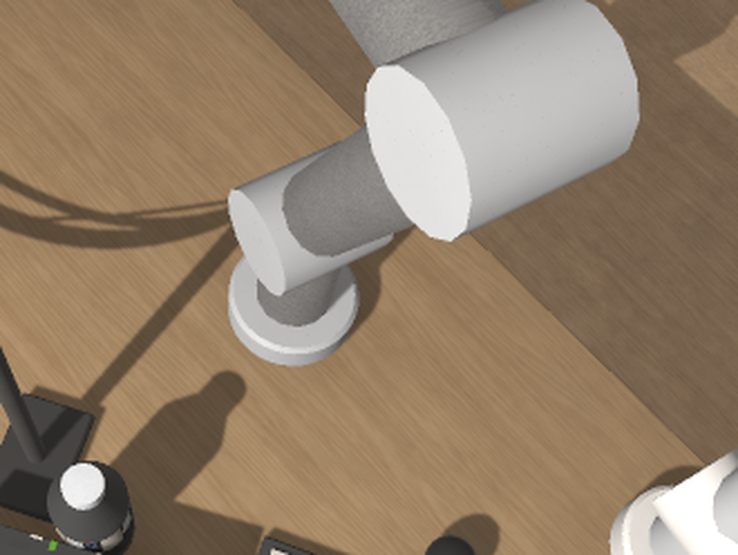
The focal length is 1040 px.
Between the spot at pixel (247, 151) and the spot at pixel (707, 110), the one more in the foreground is the spot at pixel (247, 151).
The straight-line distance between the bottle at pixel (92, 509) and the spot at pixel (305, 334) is 25.5 cm.
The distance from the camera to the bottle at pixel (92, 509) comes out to 70.7 cm.
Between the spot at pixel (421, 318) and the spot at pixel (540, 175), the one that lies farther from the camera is the spot at pixel (421, 318).
